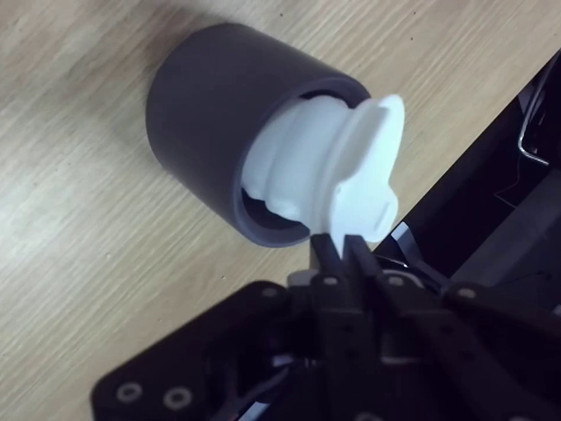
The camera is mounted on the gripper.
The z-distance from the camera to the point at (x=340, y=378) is 8cm.
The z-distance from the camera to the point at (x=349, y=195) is 17cm.
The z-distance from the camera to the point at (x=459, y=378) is 8cm.
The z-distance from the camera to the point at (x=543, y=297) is 232cm.
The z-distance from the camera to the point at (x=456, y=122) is 42cm.
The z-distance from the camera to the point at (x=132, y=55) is 20cm.
